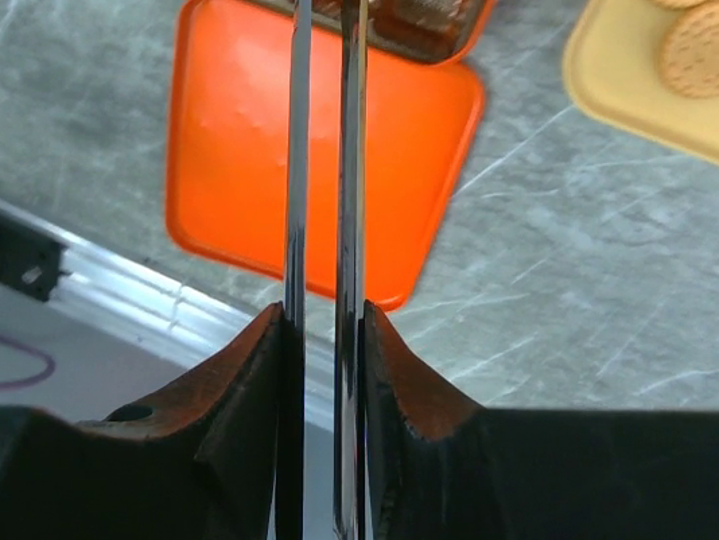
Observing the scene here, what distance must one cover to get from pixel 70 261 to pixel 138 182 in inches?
4.43

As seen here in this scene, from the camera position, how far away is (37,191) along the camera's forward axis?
0.40 m

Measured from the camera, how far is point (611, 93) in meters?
0.29

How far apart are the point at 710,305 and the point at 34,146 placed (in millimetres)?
487

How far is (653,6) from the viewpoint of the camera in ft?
0.86

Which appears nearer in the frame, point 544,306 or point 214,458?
point 214,458

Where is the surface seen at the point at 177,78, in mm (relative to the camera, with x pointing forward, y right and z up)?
(323, -115, 120)

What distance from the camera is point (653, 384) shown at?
40.3 centimetres

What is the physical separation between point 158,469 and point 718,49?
0.32m

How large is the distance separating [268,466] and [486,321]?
310 mm

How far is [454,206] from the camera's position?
0.35 m

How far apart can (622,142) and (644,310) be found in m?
0.13

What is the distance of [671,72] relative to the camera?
0.885 ft

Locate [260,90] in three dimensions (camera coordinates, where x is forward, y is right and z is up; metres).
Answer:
(0.324, -0.062, 0.112)

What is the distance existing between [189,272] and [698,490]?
0.42 metres

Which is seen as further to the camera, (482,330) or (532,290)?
(482,330)

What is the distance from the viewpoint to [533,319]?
387 mm

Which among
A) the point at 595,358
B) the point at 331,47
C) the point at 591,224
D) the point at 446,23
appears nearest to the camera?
the point at 446,23

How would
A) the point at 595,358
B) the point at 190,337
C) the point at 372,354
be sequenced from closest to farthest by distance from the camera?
the point at 372,354, the point at 595,358, the point at 190,337

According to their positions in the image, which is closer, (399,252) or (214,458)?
(214,458)

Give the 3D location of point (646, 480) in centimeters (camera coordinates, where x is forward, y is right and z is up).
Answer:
(3.2, 1.7, -1.2)

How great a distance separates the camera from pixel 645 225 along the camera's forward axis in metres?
0.33

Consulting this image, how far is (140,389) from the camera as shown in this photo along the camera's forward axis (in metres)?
0.51
